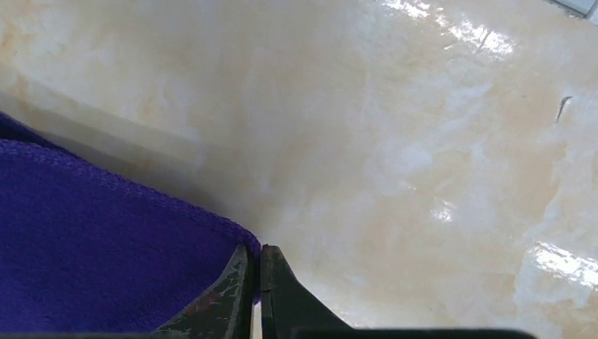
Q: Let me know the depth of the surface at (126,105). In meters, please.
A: approximately 0.151 meters
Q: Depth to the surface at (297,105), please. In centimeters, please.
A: approximately 15.1 centimeters
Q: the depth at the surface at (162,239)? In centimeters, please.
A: approximately 16.3 centimeters
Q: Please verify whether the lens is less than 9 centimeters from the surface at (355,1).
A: no
